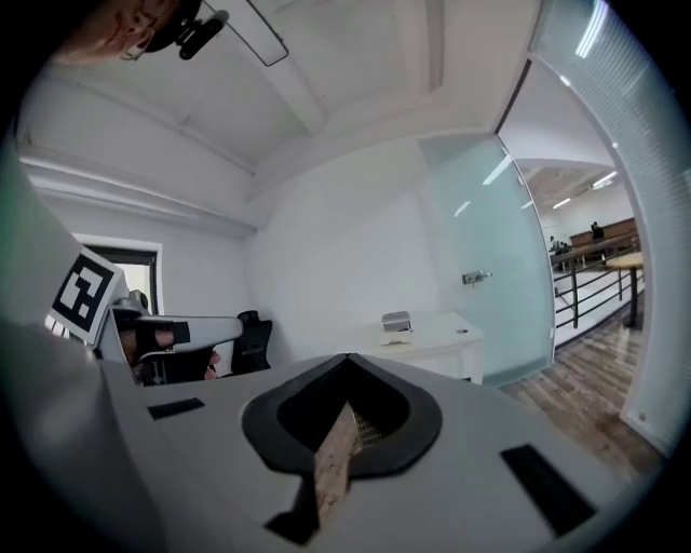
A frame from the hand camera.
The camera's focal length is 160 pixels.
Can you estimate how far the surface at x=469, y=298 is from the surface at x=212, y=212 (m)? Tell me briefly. Roughly 2.45 m.
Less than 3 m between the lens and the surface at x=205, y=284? Yes.
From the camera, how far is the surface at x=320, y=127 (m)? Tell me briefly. I'd estimate 1.75 m.
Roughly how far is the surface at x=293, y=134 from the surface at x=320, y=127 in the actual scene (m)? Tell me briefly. It's about 0.44 m.
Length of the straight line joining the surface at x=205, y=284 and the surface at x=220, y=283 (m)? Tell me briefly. Estimated: 0.19 m.
